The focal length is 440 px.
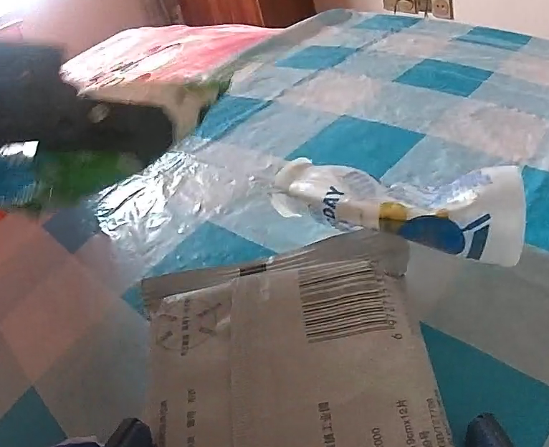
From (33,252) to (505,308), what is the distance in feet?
0.817

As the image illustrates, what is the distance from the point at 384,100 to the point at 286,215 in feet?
0.395

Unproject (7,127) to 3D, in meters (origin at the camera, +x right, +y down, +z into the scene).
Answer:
(-0.067, -0.027, 0.095)

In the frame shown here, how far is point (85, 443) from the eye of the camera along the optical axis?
0.122 m

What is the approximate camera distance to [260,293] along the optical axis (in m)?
0.137

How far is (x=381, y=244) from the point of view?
5.62 inches

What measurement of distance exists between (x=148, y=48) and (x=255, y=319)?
1.172 metres

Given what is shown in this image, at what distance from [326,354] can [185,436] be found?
0.045 m

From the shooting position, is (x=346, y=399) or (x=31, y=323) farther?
(x=31, y=323)

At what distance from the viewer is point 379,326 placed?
11.8 cm

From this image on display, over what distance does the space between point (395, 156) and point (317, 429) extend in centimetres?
15.5

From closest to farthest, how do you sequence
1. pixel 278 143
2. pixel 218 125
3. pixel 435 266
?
pixel 435 266
pixel 278 143
pixel 218 125

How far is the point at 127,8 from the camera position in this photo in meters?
2.549

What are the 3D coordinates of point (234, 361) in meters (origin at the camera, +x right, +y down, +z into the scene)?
(-0.012, 0.038, 0.120)

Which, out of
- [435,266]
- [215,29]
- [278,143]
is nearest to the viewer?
[435,266]

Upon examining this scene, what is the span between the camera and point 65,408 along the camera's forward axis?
14.9 centimetres

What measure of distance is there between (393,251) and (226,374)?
0.065 metres

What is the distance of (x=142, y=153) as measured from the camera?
0.467ft

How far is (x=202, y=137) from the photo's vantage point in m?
0.285

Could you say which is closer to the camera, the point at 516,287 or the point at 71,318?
the point at 516,287

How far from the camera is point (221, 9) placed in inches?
85.56

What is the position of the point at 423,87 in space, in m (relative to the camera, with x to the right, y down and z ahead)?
(0.097, -0.095, 0.278)

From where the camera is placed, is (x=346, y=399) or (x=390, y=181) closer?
(x=346, y=399)
